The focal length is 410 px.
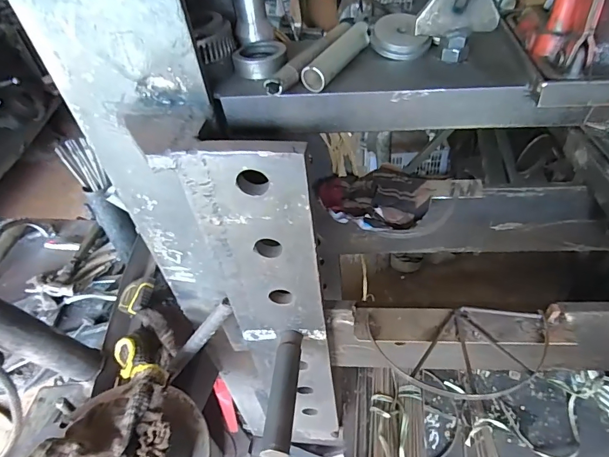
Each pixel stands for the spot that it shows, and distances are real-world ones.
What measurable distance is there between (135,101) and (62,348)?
1.276 ft

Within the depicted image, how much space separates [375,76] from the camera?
44.0 cm

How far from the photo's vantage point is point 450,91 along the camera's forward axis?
39.0 centimetres

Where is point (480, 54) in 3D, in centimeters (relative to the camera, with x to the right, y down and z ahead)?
(20.0, -19.7, 44.1)

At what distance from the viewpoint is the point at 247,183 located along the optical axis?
1.313 feet

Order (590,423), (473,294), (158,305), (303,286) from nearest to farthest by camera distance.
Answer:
(303,286) → (158,305) → (590,423) → (473,294)

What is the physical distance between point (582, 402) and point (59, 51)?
1.193 m

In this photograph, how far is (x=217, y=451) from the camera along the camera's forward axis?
1321 millimetres

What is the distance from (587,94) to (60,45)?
49.5 cm

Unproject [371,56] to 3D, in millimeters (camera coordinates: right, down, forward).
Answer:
(79, -200, 464)

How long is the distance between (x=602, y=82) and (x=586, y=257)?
1.358 m

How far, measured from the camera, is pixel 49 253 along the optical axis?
0.945 meters

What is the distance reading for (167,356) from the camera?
0.690 metres

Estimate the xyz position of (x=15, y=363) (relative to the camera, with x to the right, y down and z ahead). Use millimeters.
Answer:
(-486, 228, 739)

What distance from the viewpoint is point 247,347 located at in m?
0.620

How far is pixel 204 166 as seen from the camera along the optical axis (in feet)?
1.272

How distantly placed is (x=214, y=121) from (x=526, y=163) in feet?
5.166

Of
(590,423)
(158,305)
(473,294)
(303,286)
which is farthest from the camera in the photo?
(473,294)

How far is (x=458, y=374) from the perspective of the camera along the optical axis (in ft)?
3.331

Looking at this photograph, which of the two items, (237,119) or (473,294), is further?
(473,294)

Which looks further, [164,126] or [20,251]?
[20,251]

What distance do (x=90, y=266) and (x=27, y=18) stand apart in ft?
1.896
